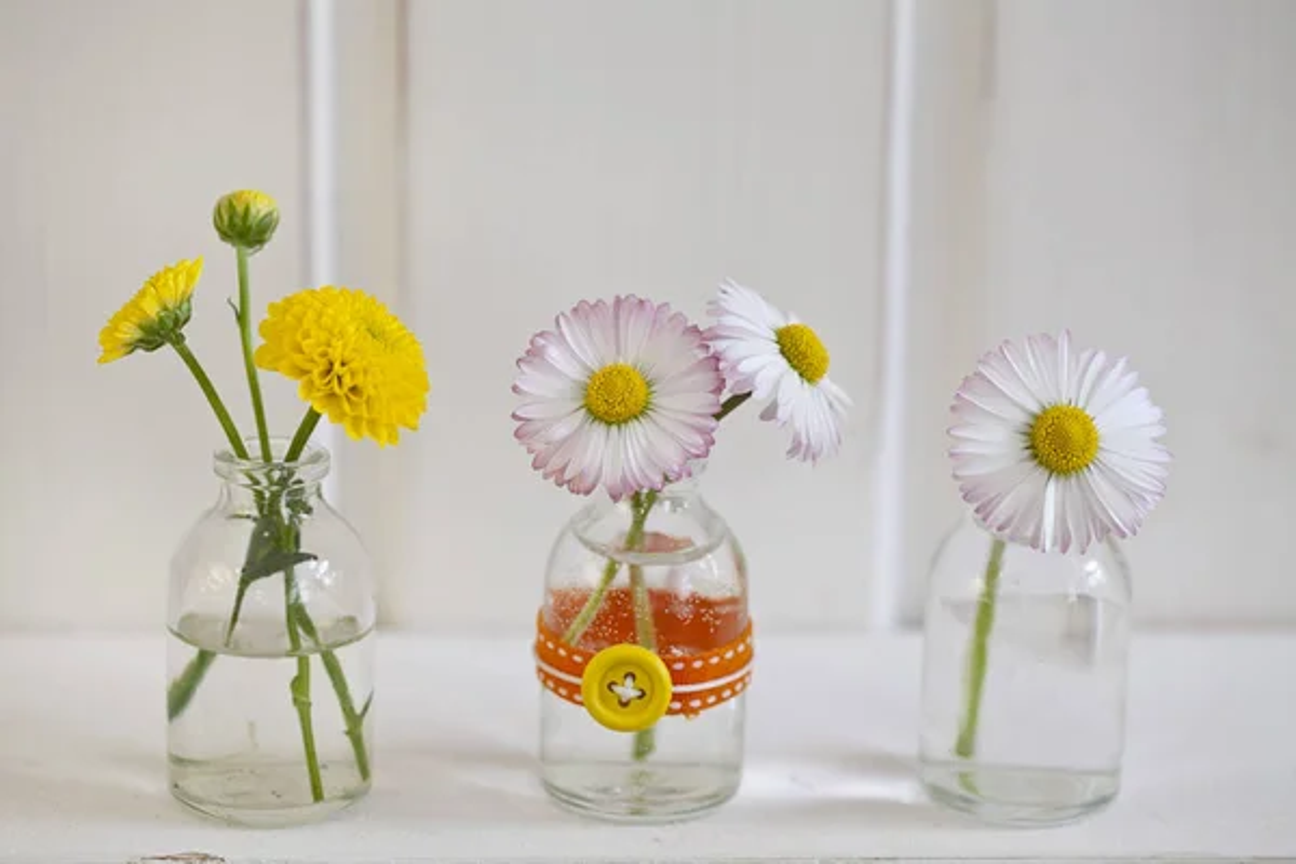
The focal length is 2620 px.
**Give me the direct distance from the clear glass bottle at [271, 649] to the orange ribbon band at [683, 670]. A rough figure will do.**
About 8 cm.

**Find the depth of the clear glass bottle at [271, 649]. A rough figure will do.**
About 49 cm.

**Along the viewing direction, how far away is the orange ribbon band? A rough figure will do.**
About 50 cm.

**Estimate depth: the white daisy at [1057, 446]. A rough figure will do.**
About 48 cm.

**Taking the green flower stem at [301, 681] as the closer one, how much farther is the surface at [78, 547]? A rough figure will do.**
About 9 cm.

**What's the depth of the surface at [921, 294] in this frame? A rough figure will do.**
About 58 cm.

